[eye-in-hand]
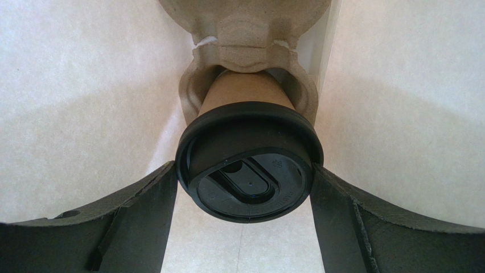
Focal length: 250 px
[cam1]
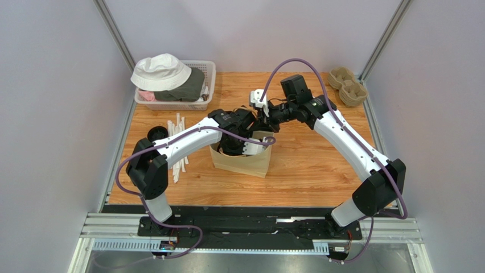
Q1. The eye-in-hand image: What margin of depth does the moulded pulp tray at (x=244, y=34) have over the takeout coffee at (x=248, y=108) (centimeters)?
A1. 3.2 centimeters

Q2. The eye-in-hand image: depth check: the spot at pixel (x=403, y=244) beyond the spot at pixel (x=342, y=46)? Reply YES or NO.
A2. NO

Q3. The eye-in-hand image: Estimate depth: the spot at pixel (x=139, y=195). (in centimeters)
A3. 9.3 centimeters

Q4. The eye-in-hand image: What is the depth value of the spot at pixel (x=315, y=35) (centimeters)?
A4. 18.6 centimeters

